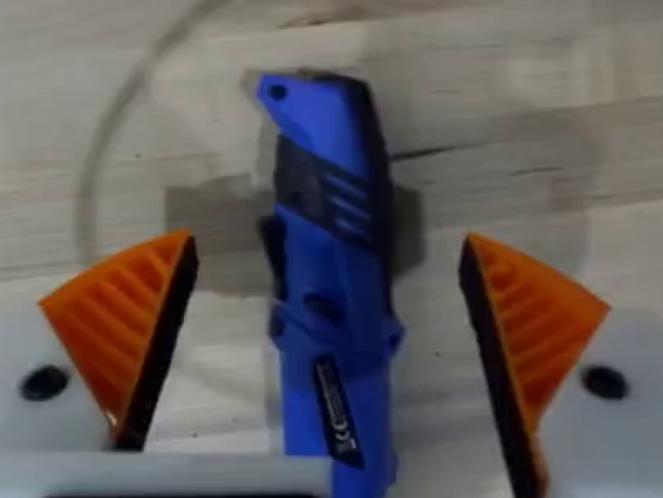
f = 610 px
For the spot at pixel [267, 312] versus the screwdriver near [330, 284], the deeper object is the spot at pixel [267, 312].
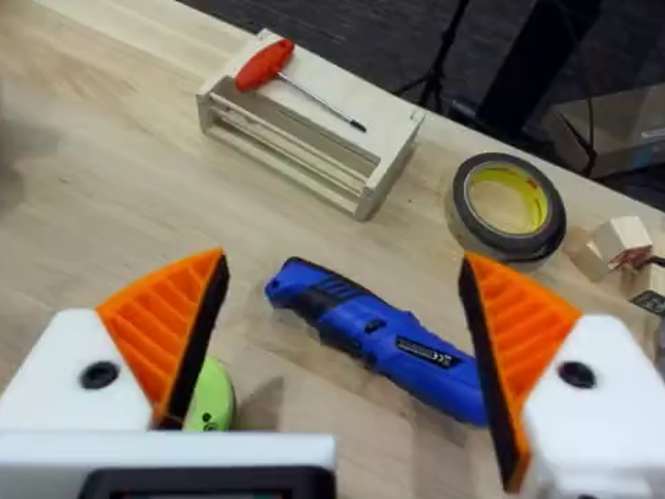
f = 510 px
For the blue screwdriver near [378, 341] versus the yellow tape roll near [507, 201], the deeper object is the yellow tape roll.
